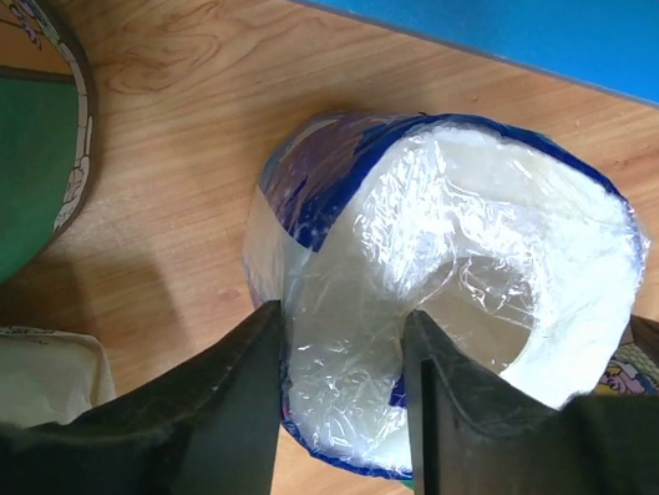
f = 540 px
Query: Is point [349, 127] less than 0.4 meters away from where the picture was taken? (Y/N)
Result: Y
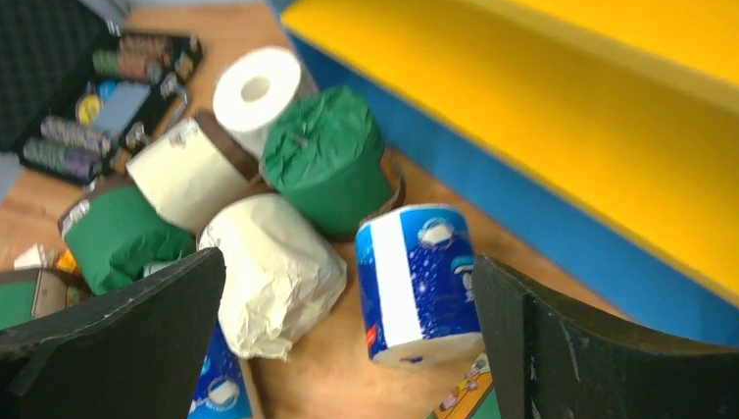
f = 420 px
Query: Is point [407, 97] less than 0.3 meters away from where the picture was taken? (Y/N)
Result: N
